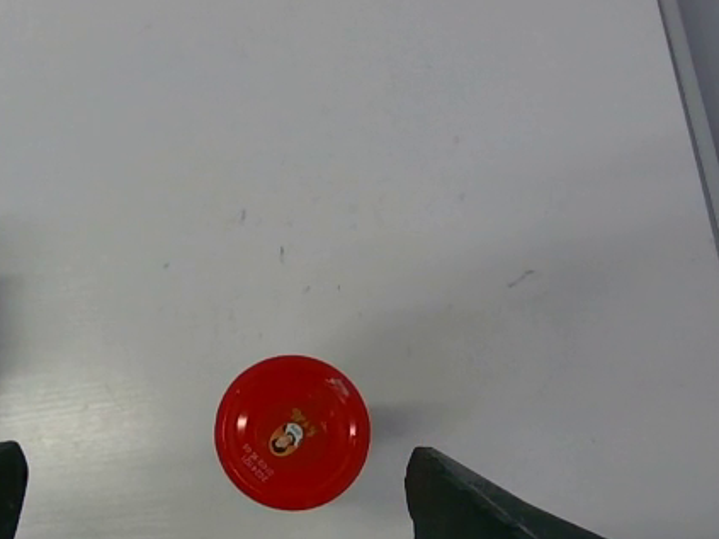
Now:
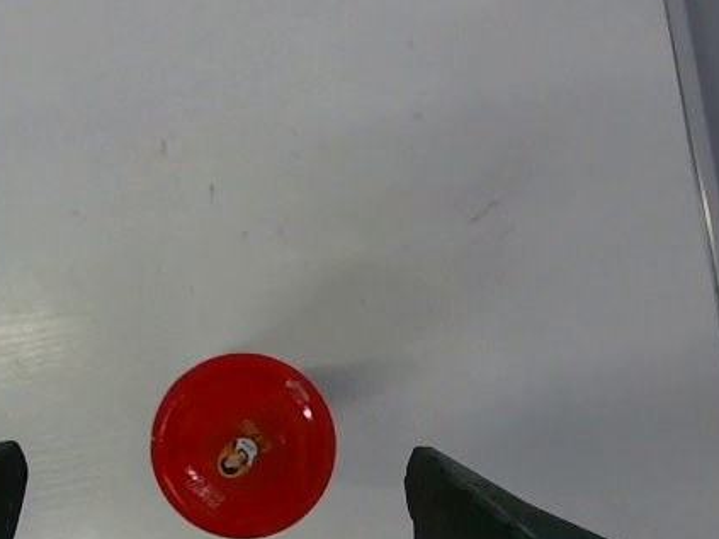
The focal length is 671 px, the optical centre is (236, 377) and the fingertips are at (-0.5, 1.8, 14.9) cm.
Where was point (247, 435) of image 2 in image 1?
[295, 421]
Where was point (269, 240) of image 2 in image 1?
[328, 294]
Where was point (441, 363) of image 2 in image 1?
[478, 407]
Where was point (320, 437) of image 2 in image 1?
[356, 427]
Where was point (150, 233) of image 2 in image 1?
[227, 284]
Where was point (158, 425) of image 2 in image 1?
[223, 409]
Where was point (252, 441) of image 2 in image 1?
[299, 426]
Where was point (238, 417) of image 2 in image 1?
[289, 406]
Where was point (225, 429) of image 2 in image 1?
[277, 415]
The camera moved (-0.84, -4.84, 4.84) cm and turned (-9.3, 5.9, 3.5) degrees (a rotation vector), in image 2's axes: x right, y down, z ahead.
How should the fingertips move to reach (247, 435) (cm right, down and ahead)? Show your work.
In image 1: (295, 421)
Lens distortion: small
Corrected for the turn = (295, 421) rotated by (9.3, -5.9, -3.5) degrees = (225, 310)
Shift in y = 310 - 435 = -125 px
Pixels from centre = 310 - 377 = -67 px
Depth = (focal length × move down - pixels from centre × move ahead) / shift = (671 × (-4.84) - (-67) × 4.84) / (-125) = (-3247.64 - (-324.28)) / (-125) = -2923.36 / (-125) = 23.4 cm
Right of the camera = (x - centre x) × depth / focal length = (247 - 236) × 23.4 / 671 = 0.4 cm
Down from the camera = (y - centre y) × depth / focal length = (435 - 377) × 23.4 / 671 = 2.0 cm
From the fingertips = (right, down, depth) - fingertips = (0.4, 2.0, 23.4) - (-0.5, 1.8, 14.9) = (0.9, 0.2, 8.5) cm
Between the fingers? no
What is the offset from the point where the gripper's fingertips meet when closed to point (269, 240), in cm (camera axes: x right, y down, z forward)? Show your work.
In image 1: (328, 294)
Lens distortion: small
Corrected for the turn = (328, 294) rotated by (9.3, -5.9, -3.5) degrees = (251, 178)
Shift in y = 178 - 240 = -62 px
Pixels from centre = 178 - 377 = -199 px
Depth = (focal length × move down - pixels from centre × move ahead) / shift = (671 × (-4.84) - (-199) × 4.84) / (-62) = (-3247.64 - (-963.16)) / (-62) = -2284.48 / (-62) = 36.8 cm
Right of the camera = (x - centre x) × depth / focal length = (269 - 236) × 36.8 / 671 = 1.8 cm
Down from the camera = (y - centre y) × depth / focal length = (240 - 377) × 36.8 / 671 = -7.5 cm
From the fingertips = (right, down, depth) - fingertips = (1.8, -7.5, 36.8) - (-0.5, 1.8, 14.9) = (2.3, -9.3, 21.9) cm
Between the fingers? no
